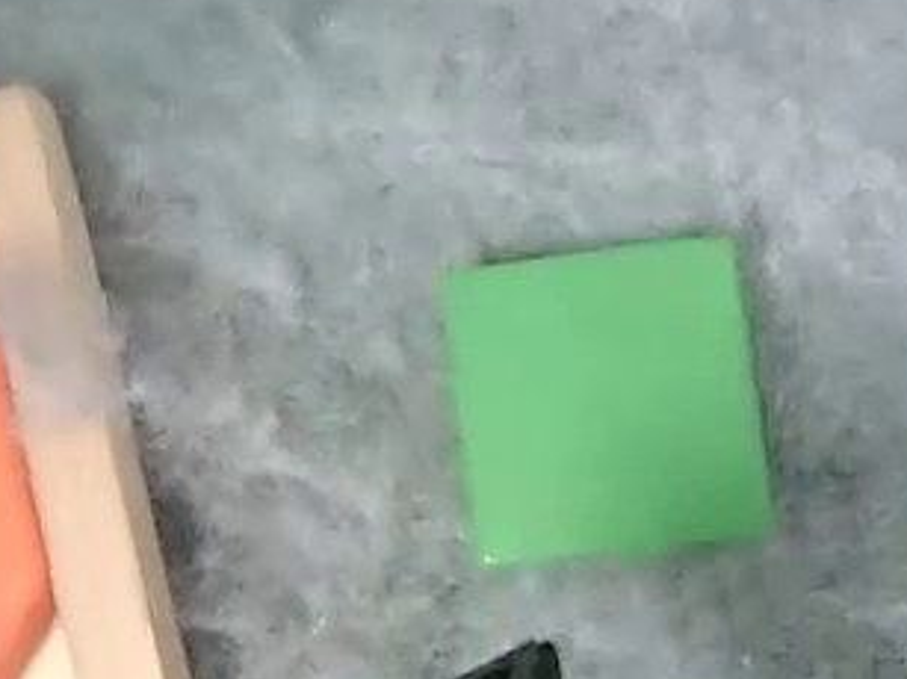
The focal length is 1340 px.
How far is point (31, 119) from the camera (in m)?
0.164
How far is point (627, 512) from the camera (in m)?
0.158
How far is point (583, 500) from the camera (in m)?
0.159
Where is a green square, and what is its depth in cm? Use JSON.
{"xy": [610, 429], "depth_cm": 15.8}
